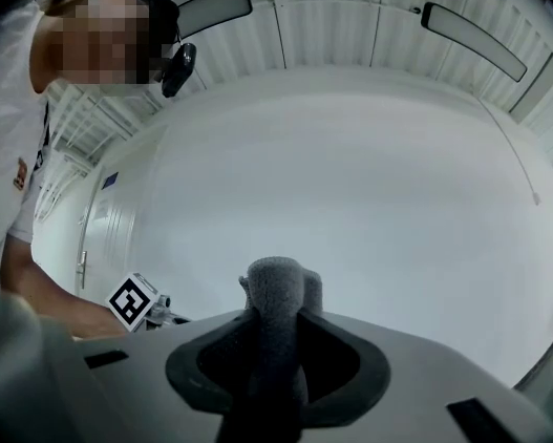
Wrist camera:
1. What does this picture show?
A wide-angle view from a gripper holding a grey cloth in a white room, with a person in a white shirt and a black-and-white square marker at the left.
2. What's the camera's distance to the point at (360, 192), in m? Number only.
0.591
3. How far is the spot at (295, 163) from me, looking through this camera, in m? Number only.
0.676
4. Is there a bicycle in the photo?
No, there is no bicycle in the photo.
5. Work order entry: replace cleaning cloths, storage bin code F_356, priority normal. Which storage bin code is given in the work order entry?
The storage bin code is F_356.
6. I'm trying to figure out if the spot at (149, 152) or the spot at (229, 269) is closer to the camera. Which?
spot at (229, 269)
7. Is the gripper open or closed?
Closed on a grey cloth
8. What's the z-distance of the spot at (268, 90) from the camera, in m? Number only.
0.907
